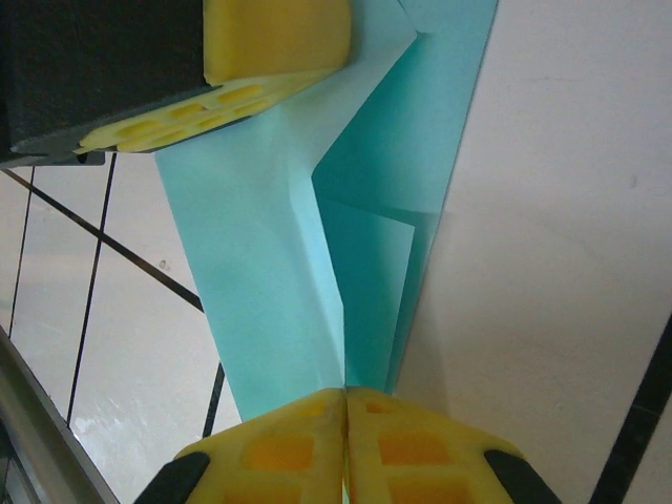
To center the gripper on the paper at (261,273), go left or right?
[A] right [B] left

[B]

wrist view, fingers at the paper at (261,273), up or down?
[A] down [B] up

[B]

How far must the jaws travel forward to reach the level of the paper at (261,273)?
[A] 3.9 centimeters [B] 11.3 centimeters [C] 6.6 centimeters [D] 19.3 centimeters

[A]

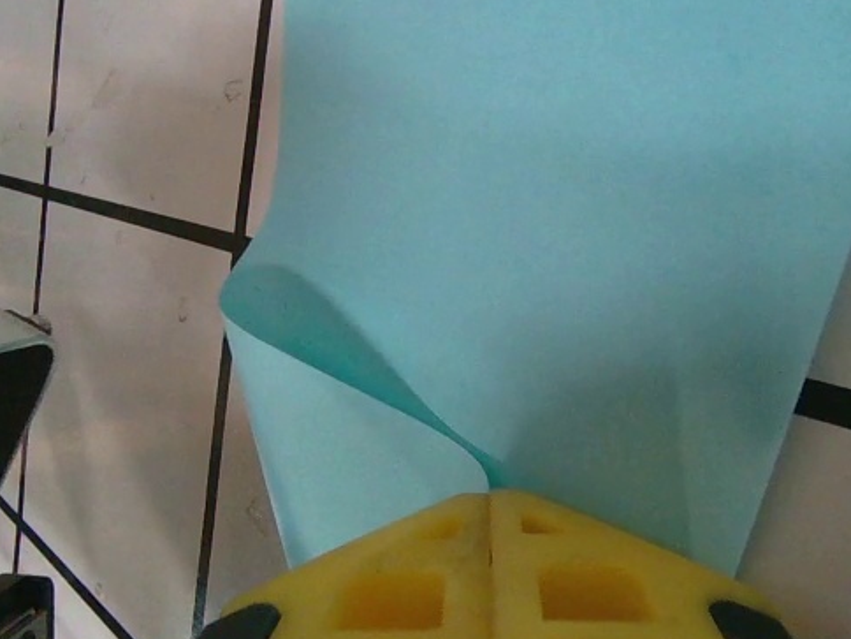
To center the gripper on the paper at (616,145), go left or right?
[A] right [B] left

[A]

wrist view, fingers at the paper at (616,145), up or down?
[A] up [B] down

[A]

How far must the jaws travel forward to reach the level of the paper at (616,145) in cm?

1.7 centimeters

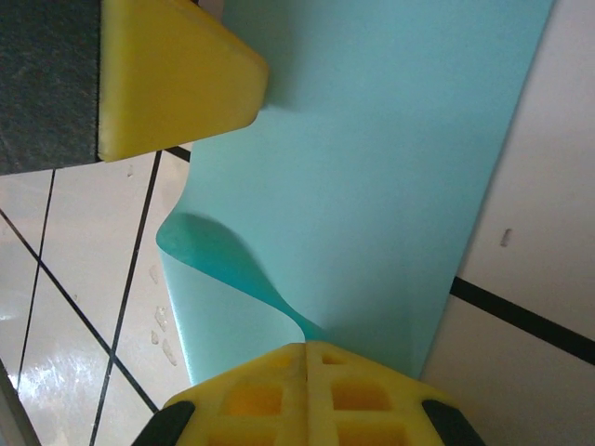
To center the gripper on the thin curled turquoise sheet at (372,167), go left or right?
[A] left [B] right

[B]

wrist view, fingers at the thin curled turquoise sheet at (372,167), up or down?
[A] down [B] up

[B]

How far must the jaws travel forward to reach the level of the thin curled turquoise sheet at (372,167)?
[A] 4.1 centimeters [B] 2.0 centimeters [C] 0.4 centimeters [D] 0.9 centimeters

[B]

